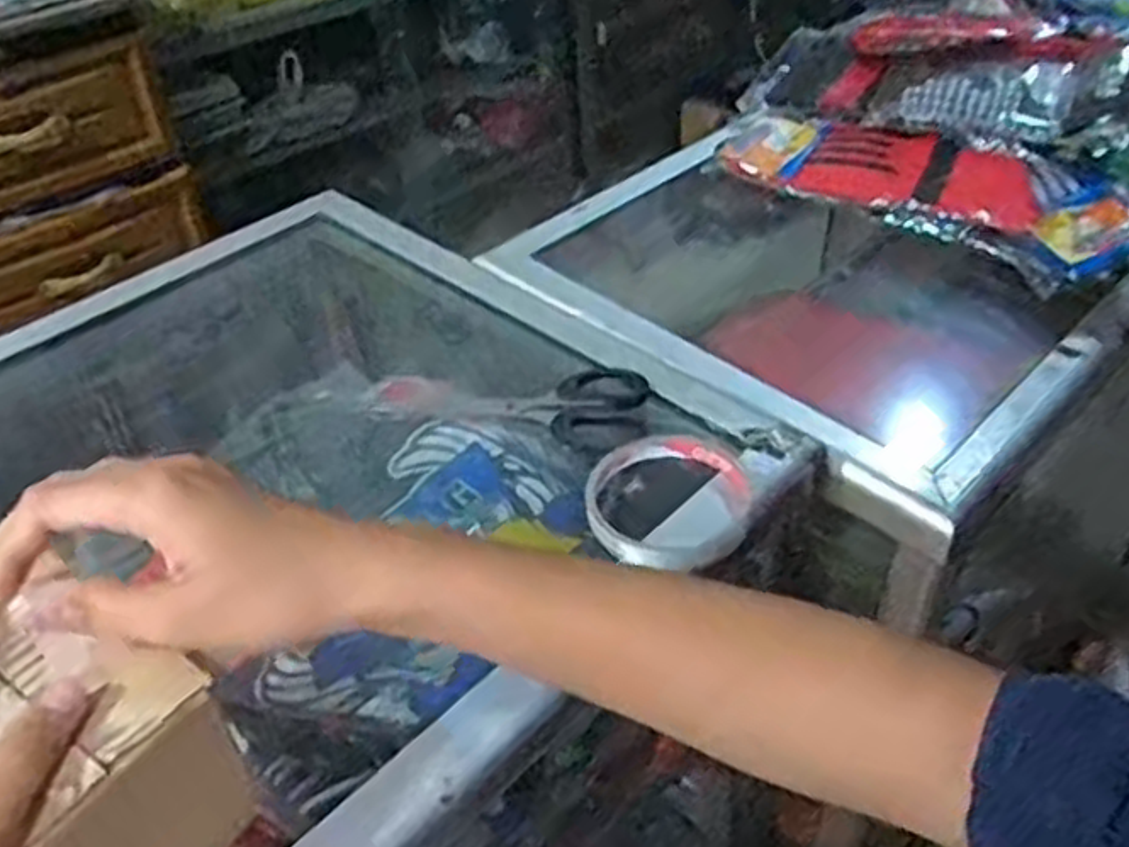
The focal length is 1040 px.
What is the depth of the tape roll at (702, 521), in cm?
51.8
